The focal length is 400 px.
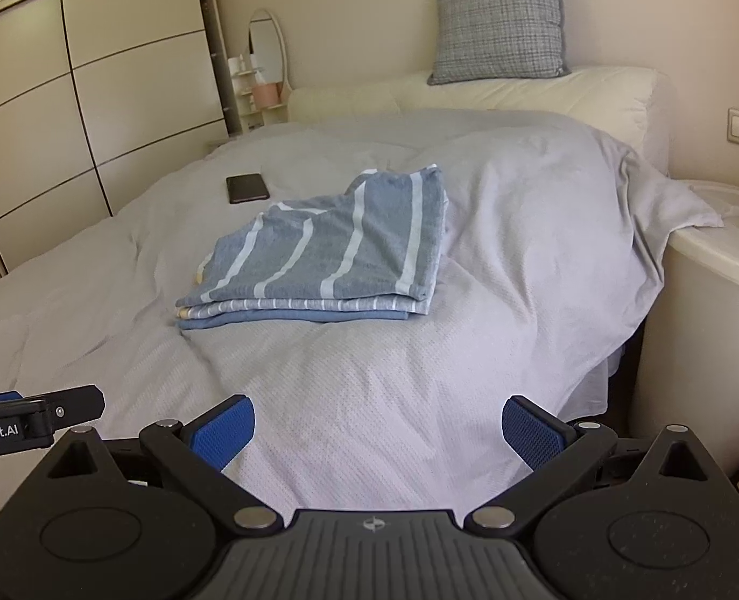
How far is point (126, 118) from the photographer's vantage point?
1.70m

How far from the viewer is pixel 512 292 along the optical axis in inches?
17.28

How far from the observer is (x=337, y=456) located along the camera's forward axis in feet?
0.96

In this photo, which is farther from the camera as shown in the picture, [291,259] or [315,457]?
[291,259]

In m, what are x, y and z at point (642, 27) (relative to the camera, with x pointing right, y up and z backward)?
(0.646, 0.657, -0.616)

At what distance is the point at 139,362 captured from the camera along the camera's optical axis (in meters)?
0.41

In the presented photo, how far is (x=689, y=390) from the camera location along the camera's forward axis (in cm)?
53.4

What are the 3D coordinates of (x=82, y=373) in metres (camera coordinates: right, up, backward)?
(-0.368, -0.092, -0.409)

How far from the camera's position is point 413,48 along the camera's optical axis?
1.13 metres

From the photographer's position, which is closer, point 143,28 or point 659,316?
point 659,316

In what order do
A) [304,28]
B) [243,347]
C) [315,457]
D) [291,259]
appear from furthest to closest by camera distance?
[304,28], [291,259], [243,347], [315,457]

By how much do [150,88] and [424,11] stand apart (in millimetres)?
1553

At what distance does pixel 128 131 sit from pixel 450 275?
6.902 ft

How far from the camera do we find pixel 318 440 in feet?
0.97

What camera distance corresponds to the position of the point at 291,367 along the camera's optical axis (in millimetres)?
344

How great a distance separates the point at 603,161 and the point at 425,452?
619mm

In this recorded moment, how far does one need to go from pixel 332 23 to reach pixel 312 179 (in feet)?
3.44

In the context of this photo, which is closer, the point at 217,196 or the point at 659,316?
the point at 659,316

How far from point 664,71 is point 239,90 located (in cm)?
198.3

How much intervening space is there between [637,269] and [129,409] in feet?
2.28

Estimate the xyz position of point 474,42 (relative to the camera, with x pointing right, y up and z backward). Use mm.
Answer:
(268, 662, -848)

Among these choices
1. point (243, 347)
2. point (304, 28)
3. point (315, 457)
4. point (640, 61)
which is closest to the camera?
point (315, 457)

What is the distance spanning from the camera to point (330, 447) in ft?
0.97
